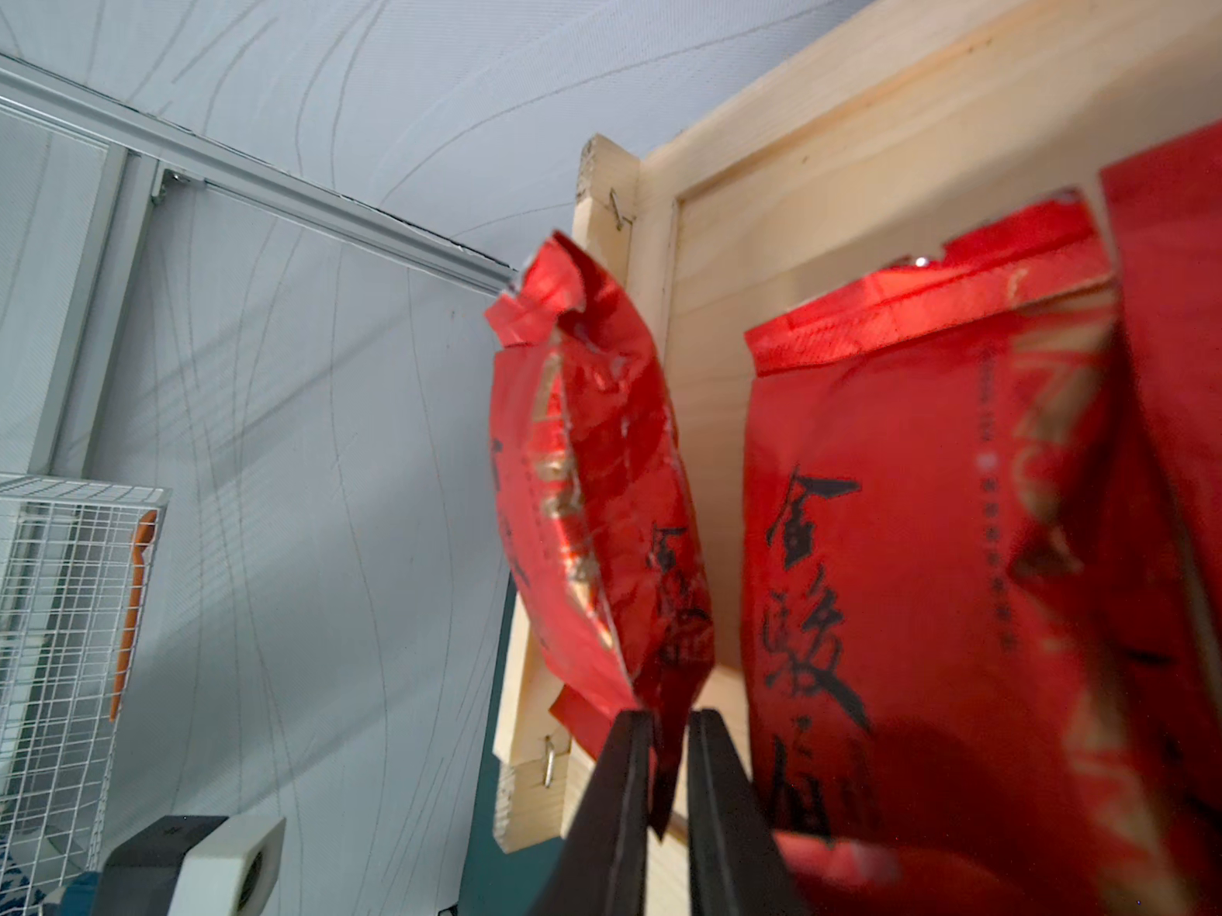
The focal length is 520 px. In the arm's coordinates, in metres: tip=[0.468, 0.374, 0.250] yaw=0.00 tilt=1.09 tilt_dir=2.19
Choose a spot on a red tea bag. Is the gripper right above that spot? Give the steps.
Red tea bag: at (589, 471)
Where the gripper would land: (710, 737)
Offset right in the image ~ 0.014 m, ignoring height (the point only appears left of the landing spot because of the viewpoint)
Offset up in the image ~ 0.040 m
Image right, in the arm's axes = (cos(yaw), sin(yaw)) = (cos(0.00), sin(0.00)) = (1.000, 0.000)
Image up, in the arm's axes = (-sin(yaw), cos(yaw)) = (0.000, 1.000)
Move = offset right * image right + offset up * image up = 0.014 * (1.000, 0.000) + 0.040 * (0.000, 1.000) = (0.014, 0.040) m
Goal = tip + move = (0.468, 0.374) + (0.014, 0.040) = (0.482, 0.414) m
Distance to move = sqrt(0.014**2 + 0.040**2) = 0.042 m
Lined up (within 0.02 m)? 0.042 >= 0.02, so no
